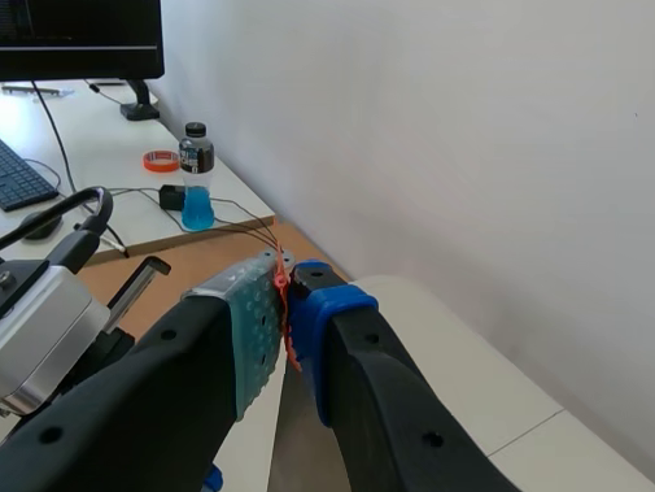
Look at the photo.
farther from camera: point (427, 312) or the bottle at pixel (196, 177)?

the bottle at pixel (196, 177)

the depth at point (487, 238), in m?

0.73 m

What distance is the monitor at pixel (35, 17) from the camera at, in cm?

118 cm

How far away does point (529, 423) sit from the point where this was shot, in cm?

49 cm

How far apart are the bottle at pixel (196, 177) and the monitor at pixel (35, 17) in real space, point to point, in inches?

22 in

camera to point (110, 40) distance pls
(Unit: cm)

128 cm

